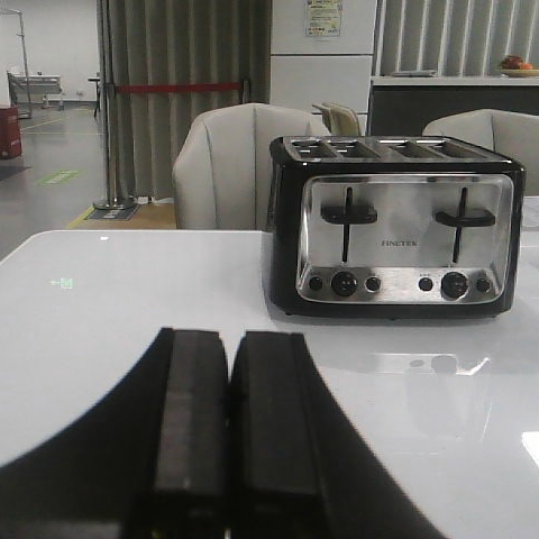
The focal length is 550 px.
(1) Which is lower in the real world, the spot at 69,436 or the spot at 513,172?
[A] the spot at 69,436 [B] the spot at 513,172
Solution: B
